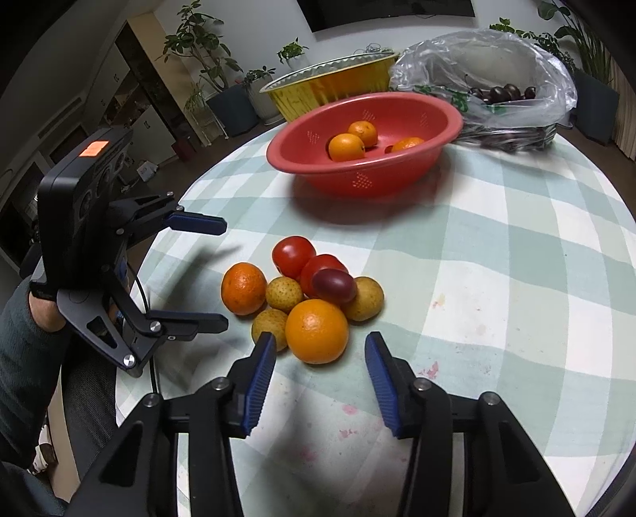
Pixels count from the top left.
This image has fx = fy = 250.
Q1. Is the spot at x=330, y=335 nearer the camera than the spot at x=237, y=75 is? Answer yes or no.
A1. yes

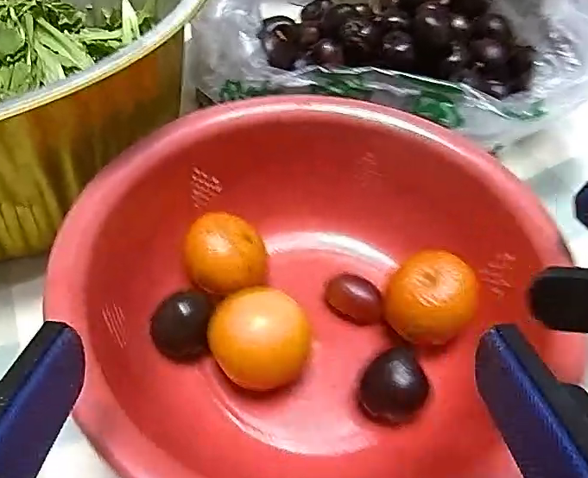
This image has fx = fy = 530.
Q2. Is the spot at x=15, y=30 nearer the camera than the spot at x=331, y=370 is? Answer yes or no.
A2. no

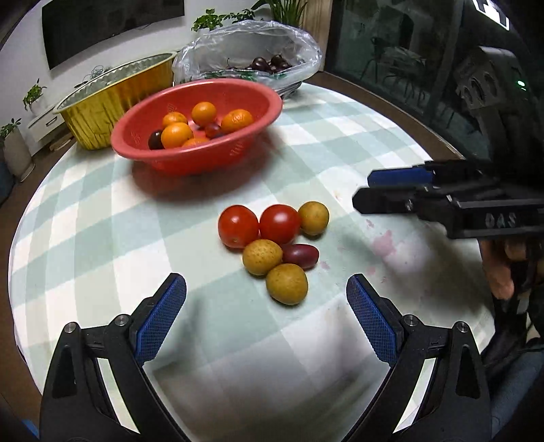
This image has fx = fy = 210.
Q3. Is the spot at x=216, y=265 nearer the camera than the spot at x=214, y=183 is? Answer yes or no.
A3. yes

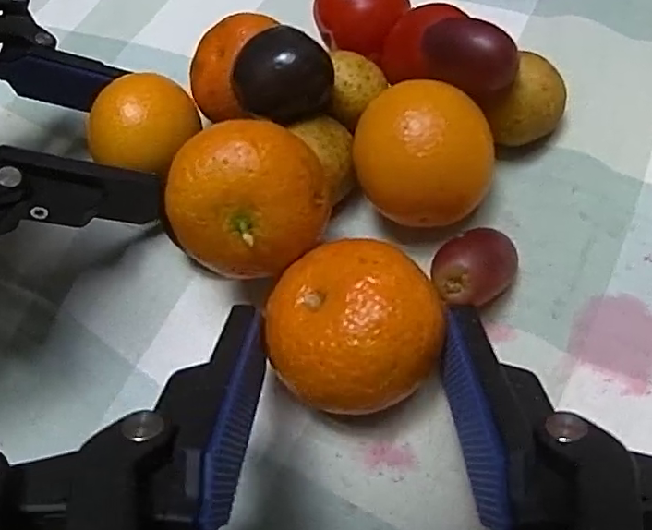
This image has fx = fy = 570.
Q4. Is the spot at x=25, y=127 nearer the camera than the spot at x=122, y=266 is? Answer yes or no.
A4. no

